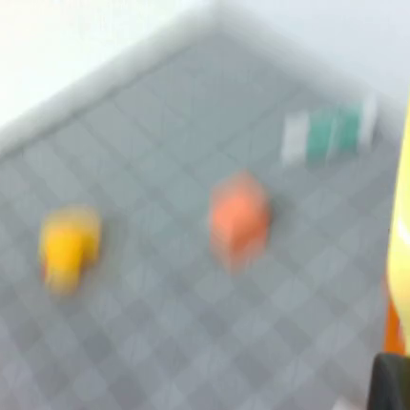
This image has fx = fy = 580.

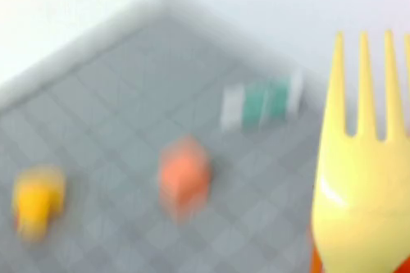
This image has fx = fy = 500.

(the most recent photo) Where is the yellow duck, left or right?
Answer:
Left.
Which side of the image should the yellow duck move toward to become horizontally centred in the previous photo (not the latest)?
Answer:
Right.
